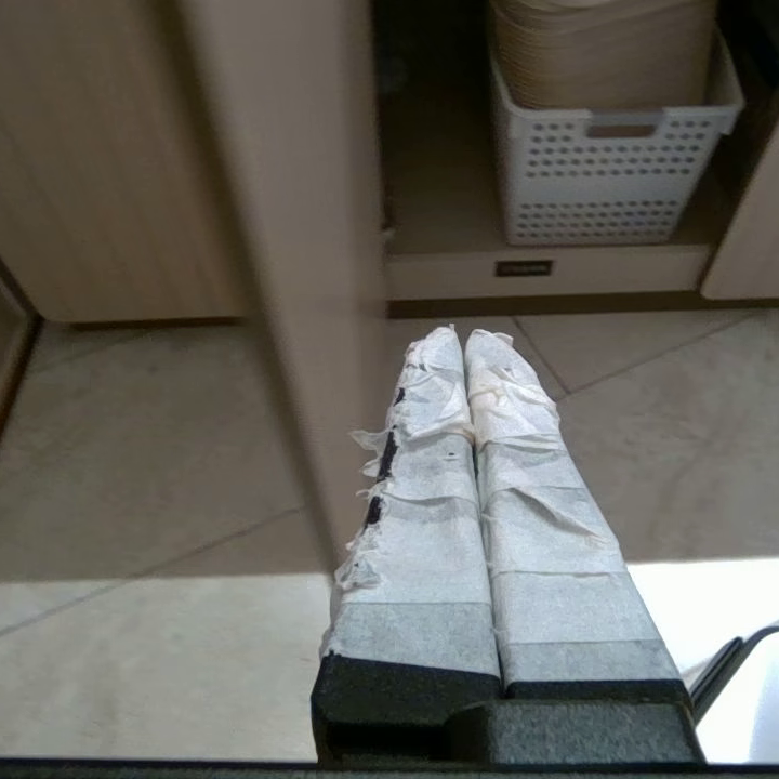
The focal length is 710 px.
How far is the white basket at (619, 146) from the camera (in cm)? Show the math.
True size ≈ 24.8 cm
Opposite edges: (499, 156), (719, 139)
Apparent size = √((719 - 499)² + (156 - 139)²) = 221 px
Depth = focal length × true size / apparent size = 710 × 24.8 / 221 = 79.7 cm
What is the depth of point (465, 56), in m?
1.158
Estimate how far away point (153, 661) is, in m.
0.719
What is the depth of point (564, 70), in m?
0.742
